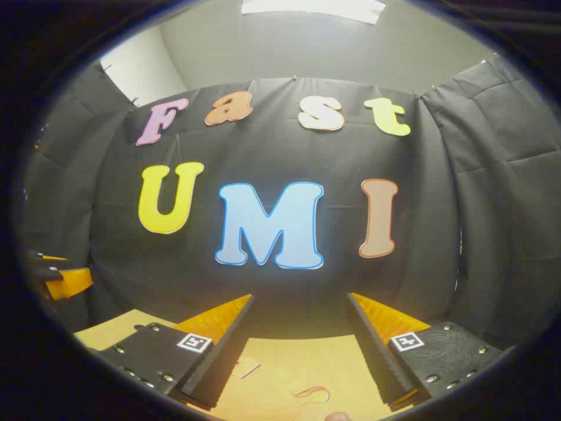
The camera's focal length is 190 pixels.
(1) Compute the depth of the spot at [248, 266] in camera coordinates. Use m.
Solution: Somewhere near 0.588 metres.
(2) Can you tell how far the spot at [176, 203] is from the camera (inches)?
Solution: It's about 26.0 inches away.
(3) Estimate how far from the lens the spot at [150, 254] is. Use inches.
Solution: Depth: 24.3 inches.
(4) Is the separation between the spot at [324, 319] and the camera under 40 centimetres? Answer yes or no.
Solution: No.
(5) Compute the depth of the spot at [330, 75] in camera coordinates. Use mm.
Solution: It's roughly 946 millimetres from the lens.
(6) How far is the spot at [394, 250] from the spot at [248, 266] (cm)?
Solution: Roughly 52.5 centimetres.
